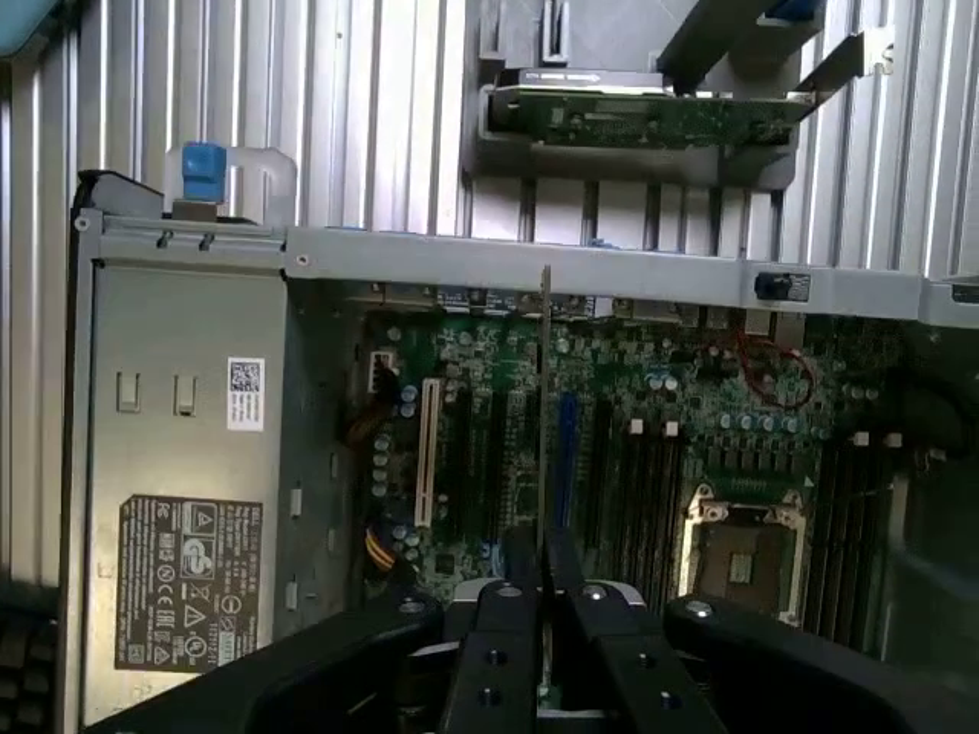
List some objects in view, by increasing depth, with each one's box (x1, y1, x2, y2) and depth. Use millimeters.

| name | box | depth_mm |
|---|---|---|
| green circuit board | [509, 89, 811, 150] | 320 |
| green circuit board | [363, 309, 903, 599] | 364 |

